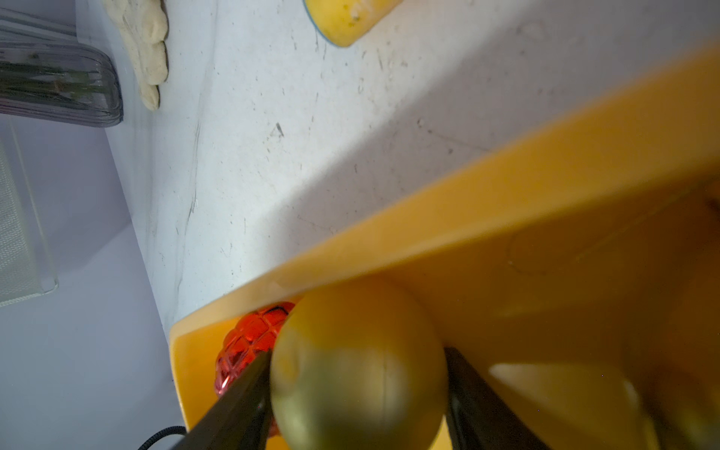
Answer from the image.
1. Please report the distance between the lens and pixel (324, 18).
Around 8.3 cm.
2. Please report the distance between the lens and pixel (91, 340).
Around 48.3 cm.
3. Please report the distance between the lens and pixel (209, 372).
Around 14.9 cm.
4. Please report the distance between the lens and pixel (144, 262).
Around 51.4 cm.
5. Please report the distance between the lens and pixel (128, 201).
Around 50.7 cm.
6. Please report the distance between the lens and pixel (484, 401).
Around 6.8 cm.
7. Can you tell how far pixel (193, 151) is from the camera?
Around 23.4 cm.
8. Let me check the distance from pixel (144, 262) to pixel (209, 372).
Around 50.2 cm.
